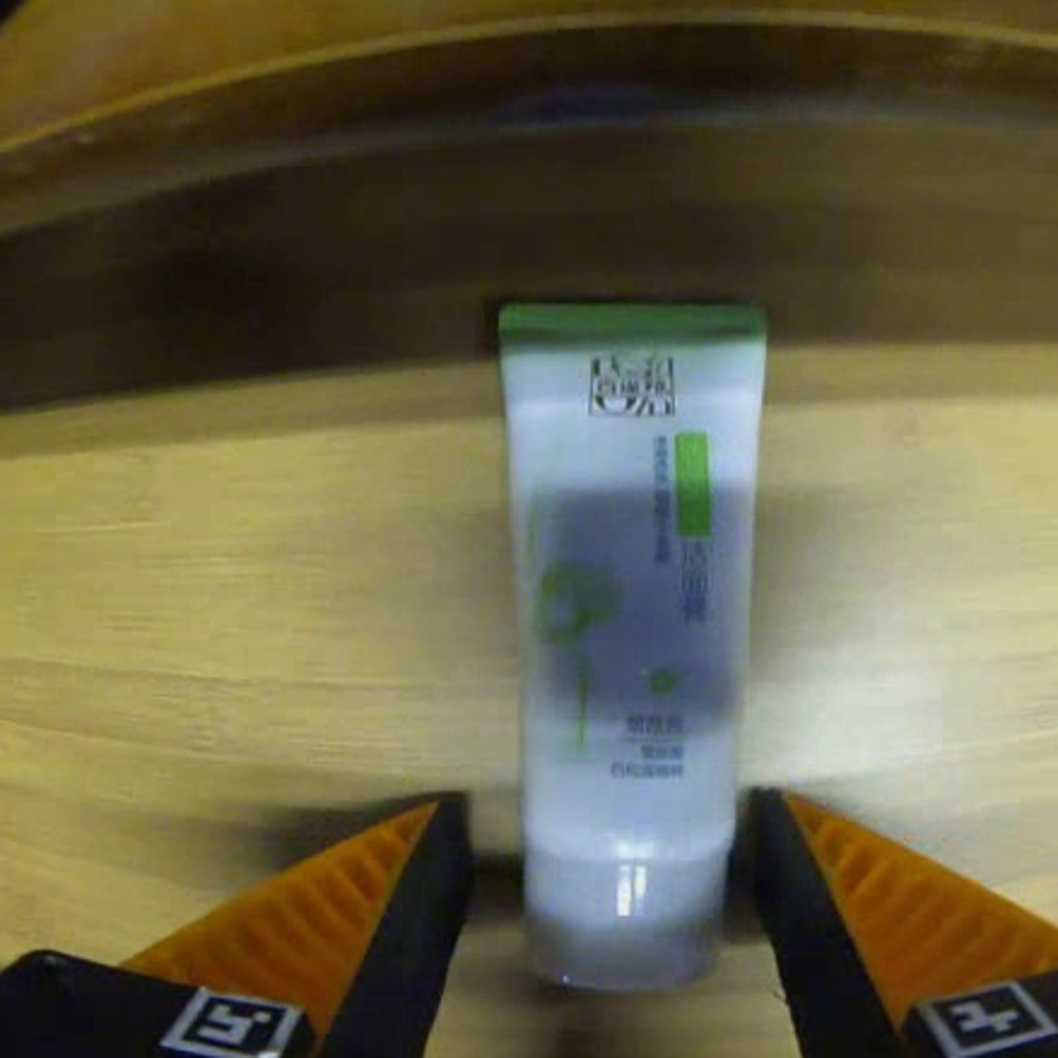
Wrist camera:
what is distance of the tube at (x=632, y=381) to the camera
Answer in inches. 5.7in.
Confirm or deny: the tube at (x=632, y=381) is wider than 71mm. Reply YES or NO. NO
